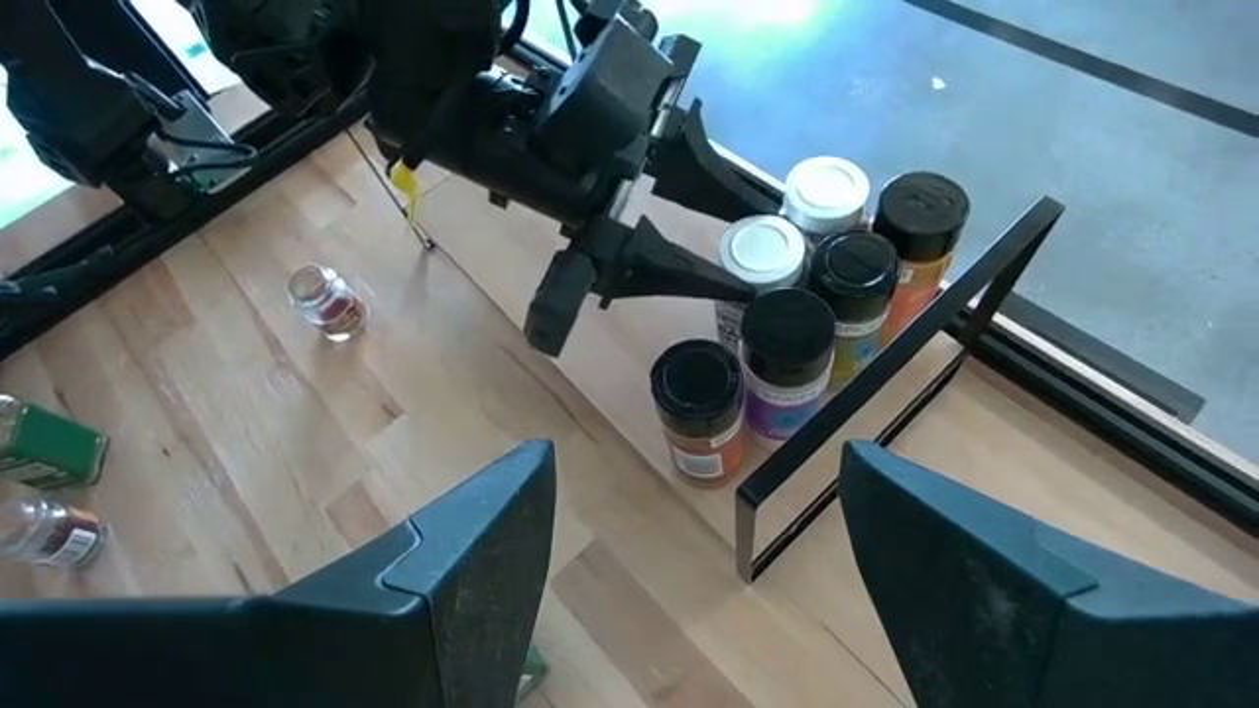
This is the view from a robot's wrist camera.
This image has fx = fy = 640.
Suppose the image is a map with north at the bottom. Is the white-lidded jar seen at <829, 183> north of the orange-labelled jar seen at <697, 372>? Answer: No.
Would tapping the white-lidded jar seen at <829, 183> from the right move it closer to the middle of the image? Answer: Yes.
Does the white-lidded jar seen at <829, 183> lie within pixel columns width / 2 to width? Answer: Yes.
